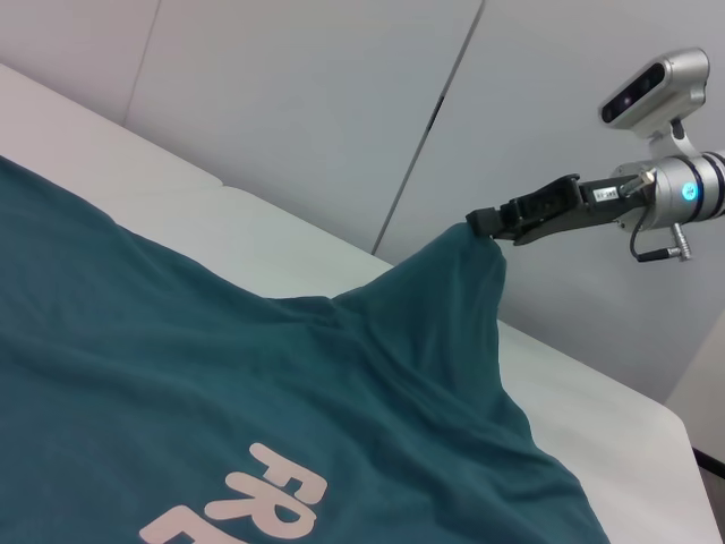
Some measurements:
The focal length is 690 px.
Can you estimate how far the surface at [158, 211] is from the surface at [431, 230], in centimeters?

Approx. 32.9 centimeters

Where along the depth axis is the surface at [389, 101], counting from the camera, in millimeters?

Approx. 828 millimeters

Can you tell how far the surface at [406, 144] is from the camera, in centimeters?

Approx. 83.2 centimeters

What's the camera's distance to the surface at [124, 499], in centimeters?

Approx. 31.1 centimeters

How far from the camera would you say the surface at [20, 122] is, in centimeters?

Approx. 75.9 centimeters

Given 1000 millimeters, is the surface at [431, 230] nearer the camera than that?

Yes

